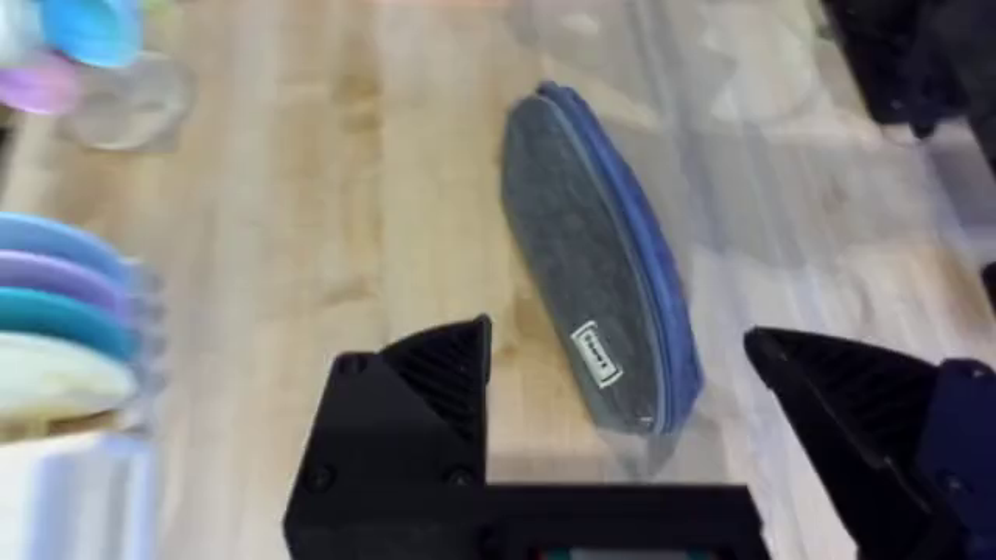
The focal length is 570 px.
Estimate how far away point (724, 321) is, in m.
0.380
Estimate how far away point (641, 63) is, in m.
0.459
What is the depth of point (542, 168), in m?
0.351
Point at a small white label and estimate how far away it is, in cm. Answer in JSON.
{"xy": [607, 372], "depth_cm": 31.3}
